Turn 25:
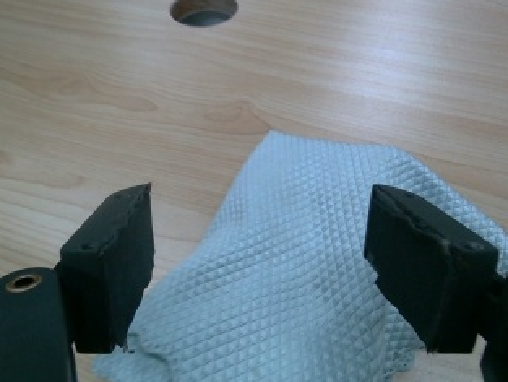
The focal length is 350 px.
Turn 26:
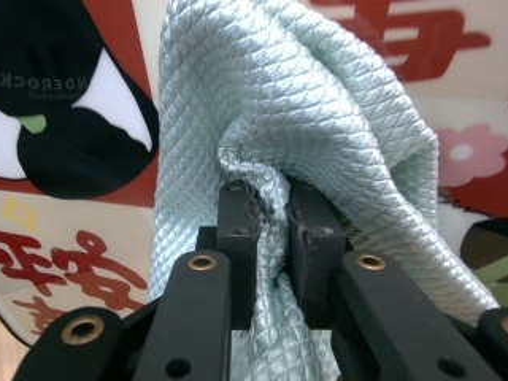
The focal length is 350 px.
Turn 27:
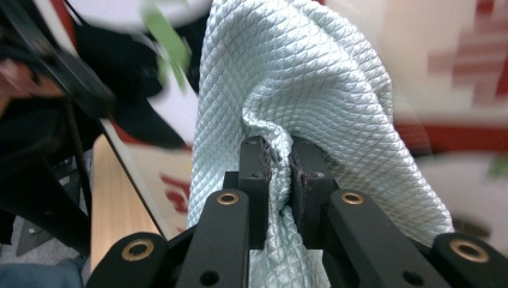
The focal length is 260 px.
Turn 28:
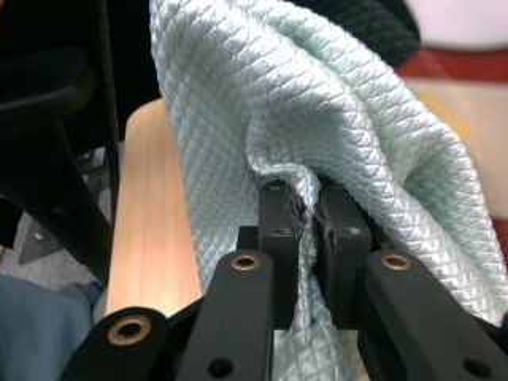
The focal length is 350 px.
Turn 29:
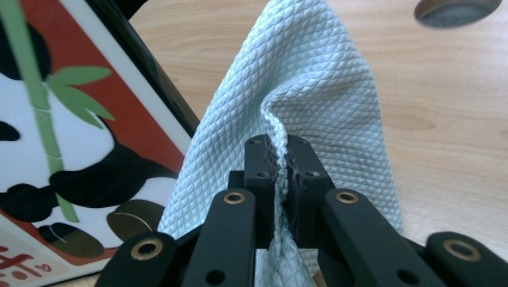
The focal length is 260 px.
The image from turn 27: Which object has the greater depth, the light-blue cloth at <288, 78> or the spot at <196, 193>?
The spot at <196, 193>.
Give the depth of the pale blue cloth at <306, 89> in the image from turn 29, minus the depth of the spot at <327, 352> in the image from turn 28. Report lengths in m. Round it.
0.02 m.
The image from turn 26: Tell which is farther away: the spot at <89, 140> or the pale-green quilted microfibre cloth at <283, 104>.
The spot at <89, 140>.
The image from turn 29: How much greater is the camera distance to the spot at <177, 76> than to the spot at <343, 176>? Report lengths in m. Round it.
Roughly 0.20 m.
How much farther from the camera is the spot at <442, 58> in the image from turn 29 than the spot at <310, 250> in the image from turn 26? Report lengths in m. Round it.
0.09 m.
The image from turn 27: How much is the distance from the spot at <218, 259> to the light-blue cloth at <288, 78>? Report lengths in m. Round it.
Roughly 0.05 m.
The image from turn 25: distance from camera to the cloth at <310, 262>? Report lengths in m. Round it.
Roughly 0.11 m.
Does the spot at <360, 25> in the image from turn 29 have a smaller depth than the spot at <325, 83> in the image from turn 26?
No.
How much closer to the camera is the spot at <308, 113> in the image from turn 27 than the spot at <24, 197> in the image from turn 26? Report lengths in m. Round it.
0.06 m.
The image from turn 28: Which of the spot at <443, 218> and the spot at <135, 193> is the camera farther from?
The spot at <135, 193>.
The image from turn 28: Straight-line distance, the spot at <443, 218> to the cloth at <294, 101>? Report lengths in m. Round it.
Roughly 0.05 m.
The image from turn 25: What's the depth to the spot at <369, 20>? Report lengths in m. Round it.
Roughly 0.24 m.
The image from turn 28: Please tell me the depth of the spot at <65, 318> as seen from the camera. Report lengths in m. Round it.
Roughly 0.27 m.
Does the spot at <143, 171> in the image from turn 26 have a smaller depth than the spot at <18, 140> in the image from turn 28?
Yes.
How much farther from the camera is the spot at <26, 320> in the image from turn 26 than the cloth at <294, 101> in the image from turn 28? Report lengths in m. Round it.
0.13 m.
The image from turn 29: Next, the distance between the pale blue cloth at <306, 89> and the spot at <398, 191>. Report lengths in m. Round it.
Roughly 0.09 m.
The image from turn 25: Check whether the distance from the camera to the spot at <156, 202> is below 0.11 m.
No.
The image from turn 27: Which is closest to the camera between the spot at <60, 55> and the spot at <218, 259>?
The spot at <218, 259>.
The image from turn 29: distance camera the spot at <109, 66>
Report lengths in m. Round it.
Roughly 0.11 m.
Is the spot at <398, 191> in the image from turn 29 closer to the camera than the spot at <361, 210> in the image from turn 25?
No.
